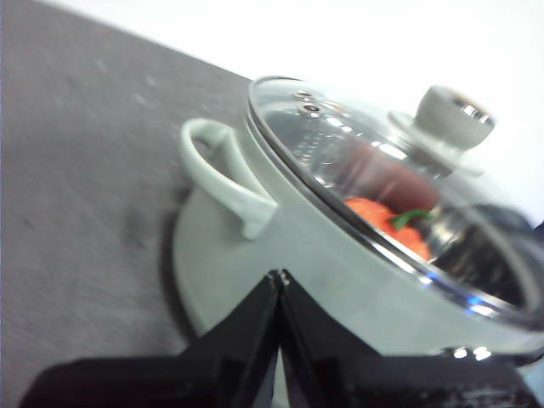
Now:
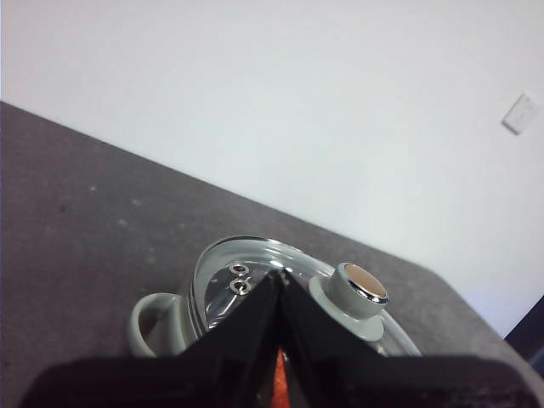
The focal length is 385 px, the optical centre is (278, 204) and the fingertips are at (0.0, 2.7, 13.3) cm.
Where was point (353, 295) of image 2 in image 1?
[455, 115]
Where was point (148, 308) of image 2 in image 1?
[197, 137]
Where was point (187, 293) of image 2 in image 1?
[242, 128]
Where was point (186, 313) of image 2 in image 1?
[248, 141]
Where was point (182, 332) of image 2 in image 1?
[248, 164]
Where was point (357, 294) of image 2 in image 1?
[461, 114]
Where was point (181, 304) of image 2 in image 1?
[238, 137]
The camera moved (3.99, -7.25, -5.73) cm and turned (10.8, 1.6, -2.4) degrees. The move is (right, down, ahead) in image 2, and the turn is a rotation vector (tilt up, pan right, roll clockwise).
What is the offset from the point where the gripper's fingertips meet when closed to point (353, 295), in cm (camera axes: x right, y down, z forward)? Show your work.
Match in image 1: (455, 115)
Lens distortion: small
With the camera's turn undone = (455, 115) rotated by (-10.8, -1.6, 2.4) degrees = (440, 197)
Parallax in y = 197 - 295 = -98 px
Pixels from centre = 197 - 204 = -7 px
Depth = (focal length * move down - pixels from centre * move ahead) / parallax = (385 * (-7.25) - (-7) * (-5.73)) / (-98) = (-2791.25 - 40.11) / (-98) = -2831.36 / (-98) = 28.9 cm
Right of the camera = (x - centre x) * depth / focal length = (353 - 278) * 28.9 / 385 = 5.6 cm
Down from the camera = (y - centre y) * depth / focal length = (295 - 204) * 28.9 / 385 = 6.8 cm
Offset = (right, down, depth) - fingertips = (5.6, 6.8, 28.9) - (0.0, 2.7, 13.3) = (5.6, 4.1, 15.6) cm
Between the fingers? no
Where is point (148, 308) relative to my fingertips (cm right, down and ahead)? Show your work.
Match in image 1: (197, 137)
Lens distortion: small
With the camera's turn undone = (197, 137) rotated by (-10.8, -1.6, 2.4) degrees = (188, 207)
Parallax in y = 207 - 308 = -101 px
Pixels from centre = 207 - 204 = 3 px
Depth = (focal length * move down - pixels from centre * move ahead) / parallax = (385 * (-7.25) - 3 * (-5.73)) / (-101) = (-2791.25 - (-17.19)) / (-101) = -2774.06 / (-101) = 27.5 cm
Right of the camera = (x - centre x) * depth / focal length = (148 - 278) * 27.5 / 385 = -9.3 cm
Down from the camera = (y - centre y) * depth / focal length = (308 - 204) * 27.5 / 385 = 7.4 cm
Offset = (right, down, depth) - fingertips = (-9.3, 7.4, 27.5) - (0.0, 2.7, 13.3) = (-9.3, 4.7, 14.2) cm
Between the fingers? no
